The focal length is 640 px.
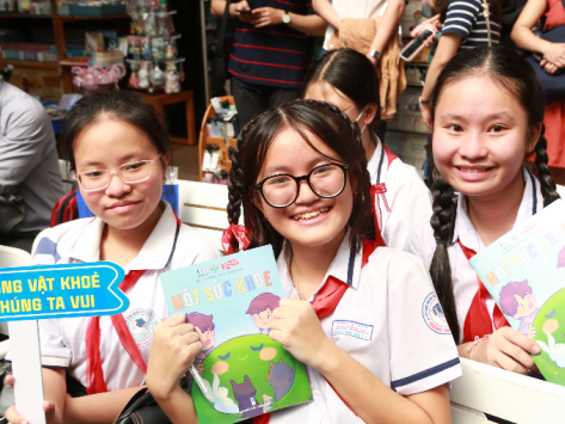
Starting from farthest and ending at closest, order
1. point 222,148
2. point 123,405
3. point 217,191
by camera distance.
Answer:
point 222,148
point 217,191
point 123,405

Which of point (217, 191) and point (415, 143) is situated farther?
point (415, 143)

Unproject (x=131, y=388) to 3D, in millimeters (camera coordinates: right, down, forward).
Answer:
(-349, 411, 1493)

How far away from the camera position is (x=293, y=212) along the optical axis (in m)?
1.23

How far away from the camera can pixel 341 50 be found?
2.18 m

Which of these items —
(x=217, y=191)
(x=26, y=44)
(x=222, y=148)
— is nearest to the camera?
(x=217, y=191)

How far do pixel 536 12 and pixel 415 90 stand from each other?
4.20 feet

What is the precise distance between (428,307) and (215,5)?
3180mm

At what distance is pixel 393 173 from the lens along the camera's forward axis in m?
2.01

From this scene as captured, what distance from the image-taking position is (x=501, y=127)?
4.35 feet

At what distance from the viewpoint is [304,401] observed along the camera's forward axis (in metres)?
1.18

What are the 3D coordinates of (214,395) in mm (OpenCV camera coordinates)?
(-123, 333, 1155)

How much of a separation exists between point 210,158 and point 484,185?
2866 millimetres

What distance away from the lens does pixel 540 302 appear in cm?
116

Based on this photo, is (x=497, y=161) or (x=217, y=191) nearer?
(x=497, y=161)

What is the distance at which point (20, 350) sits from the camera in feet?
3.73

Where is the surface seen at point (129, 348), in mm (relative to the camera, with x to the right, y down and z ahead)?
(-354, 316, 1490)

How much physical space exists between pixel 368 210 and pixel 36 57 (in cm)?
574

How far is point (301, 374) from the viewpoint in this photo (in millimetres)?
1170

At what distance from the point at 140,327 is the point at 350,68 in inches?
43.8

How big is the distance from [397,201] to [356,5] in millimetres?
1829

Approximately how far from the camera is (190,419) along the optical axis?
1184mm

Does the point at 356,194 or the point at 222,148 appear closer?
the point at 356,194
